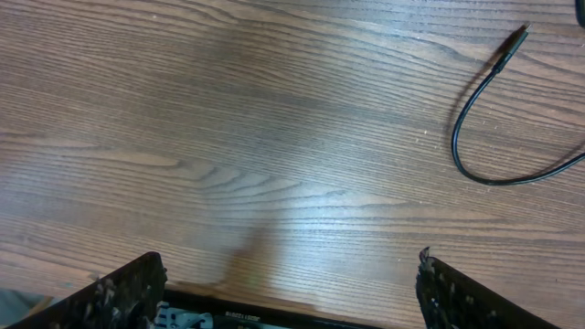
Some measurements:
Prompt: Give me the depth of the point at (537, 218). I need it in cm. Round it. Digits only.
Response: 32

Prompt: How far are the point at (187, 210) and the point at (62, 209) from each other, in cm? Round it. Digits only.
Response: 16

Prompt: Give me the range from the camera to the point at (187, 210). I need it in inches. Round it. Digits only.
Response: 14

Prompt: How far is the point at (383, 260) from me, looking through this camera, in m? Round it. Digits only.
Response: 0.36

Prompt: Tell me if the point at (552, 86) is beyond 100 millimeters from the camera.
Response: Yes.

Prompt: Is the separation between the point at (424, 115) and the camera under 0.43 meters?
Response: Yes.

